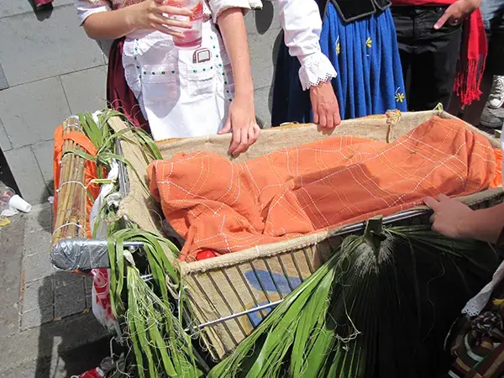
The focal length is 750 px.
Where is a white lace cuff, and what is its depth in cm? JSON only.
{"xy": [315, 70], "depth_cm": 223.7}
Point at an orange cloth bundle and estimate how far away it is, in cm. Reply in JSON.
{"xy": [317, 185], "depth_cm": 198.8}
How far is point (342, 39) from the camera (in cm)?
243.1
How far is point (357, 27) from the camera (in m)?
2.424
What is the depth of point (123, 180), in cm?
187.9
